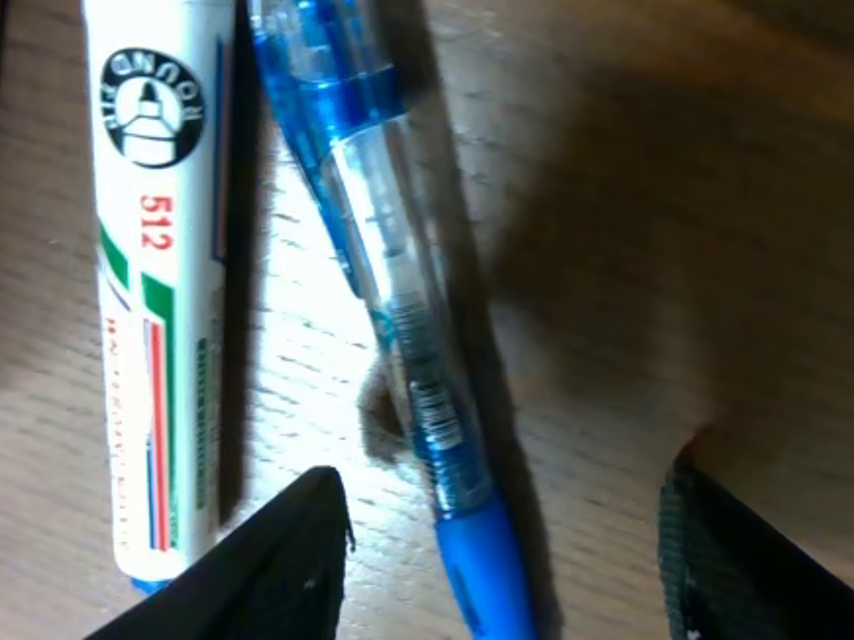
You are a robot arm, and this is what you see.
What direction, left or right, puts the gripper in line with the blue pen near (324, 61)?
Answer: left
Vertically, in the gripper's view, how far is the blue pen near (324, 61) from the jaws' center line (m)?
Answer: 0.065 m up
